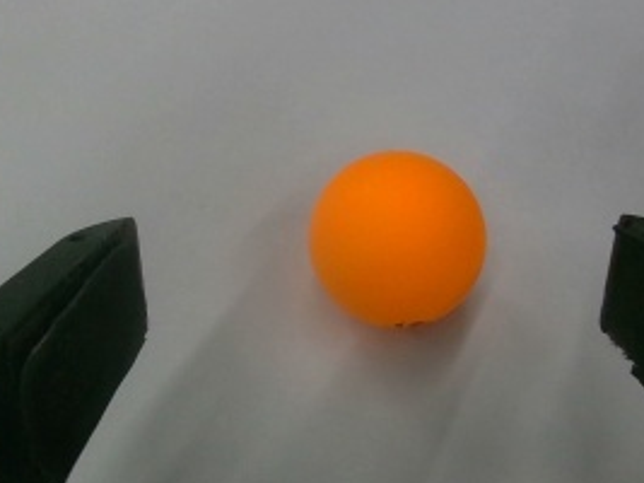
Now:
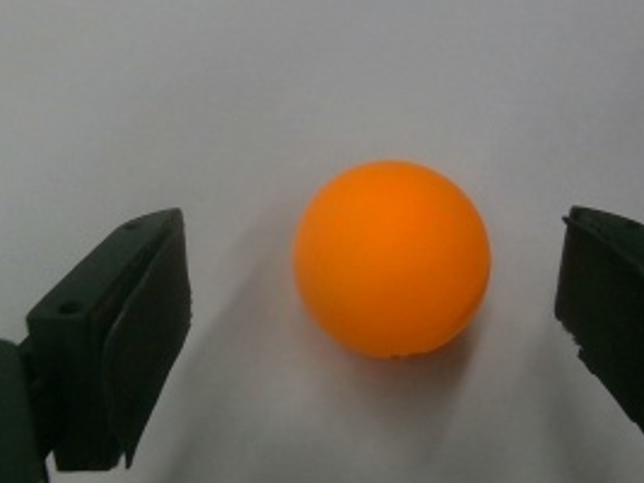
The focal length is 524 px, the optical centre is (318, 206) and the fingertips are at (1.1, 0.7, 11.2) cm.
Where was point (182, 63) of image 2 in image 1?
[194, 69]
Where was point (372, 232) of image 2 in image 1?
[381, 215]
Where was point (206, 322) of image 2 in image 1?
[223, 304]
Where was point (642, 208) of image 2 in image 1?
[634, 205]
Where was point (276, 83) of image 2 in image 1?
[285, 86]
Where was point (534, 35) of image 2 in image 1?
[531, 45]
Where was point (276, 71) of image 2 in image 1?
[284, 75]
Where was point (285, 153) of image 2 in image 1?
[296, 151]
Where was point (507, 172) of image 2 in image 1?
[505, 169]
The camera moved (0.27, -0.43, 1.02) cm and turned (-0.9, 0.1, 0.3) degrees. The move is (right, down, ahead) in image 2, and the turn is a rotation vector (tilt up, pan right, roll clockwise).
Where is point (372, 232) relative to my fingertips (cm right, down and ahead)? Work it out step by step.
In image 1: (381, 215)
Lens distortion: small
Without the rotation = (381, 215) rotated by (0.9, -0.1, -0.3) degrees = (380, 206)
Shift in y = 206 − 232 = -26 px
Pixels from centre = 206 − 206 = 0 px
Depth = (focal length × move down − pixels from centre × move ahead) ÷ shift = (524 × (-0.43) − 0 × 1.02) ÷ (-26) = (-225.32 − 0) ÷ (-26) = -225.32 ÷ (-26) = 8.7 cm
Right of the camera = (x − centre x) × depth ÷ focal length = (372 − 318) × 8.7 ÷ 524 = 0.9 cm
Down from the camera = (y − centre y) × depth ÷ focal length = (232 − 206) × 8.7 ÷ 524 = 0.4 cm
Offset = (right, down, depth) − fingertips = (0.9, 0.4, 8.7) − (1.1, 0.7, 11.2) = (-0.2, -0.3, -2.5) cm
Between the fingers? maybe
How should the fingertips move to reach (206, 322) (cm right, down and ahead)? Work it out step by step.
In image 1: (223, 304)
Lens distortion: small
Without the rotation = (223, 304) rotated by (0.9, -0.1, -0.3) degrees = (223, 296)
Shift in y = 296 − 322 = -26 px
Pixels from centre = 296 − 206 = 90 px
Depth = (focal length × move down − pixels from centre × move ahead) ÷ shift = (524 × (-0.43) − 90 × 1.02) ÷ (-26) = (-225.32 − 91.8) ÷ (-26) = -317.12 ÷ (-26) = 12.2 cm
Right of the camera = (x − centre x) × depth ÷ focal length = (206 − 318) × 12.2 ÷ 524 = -2.6 cm
Down from the camera = (y − centre y) × depth ÷ focal length = (322 − 206) × 12.2 ÷ 524 = 2.7 cm
Offset = (right, down, depth) − fingertips = (-2.6, 2.7, 12.2) − (1.1, 0.7, 11.2) = (-3.7, 2.0, 1.0) cm
Between the fingers? no
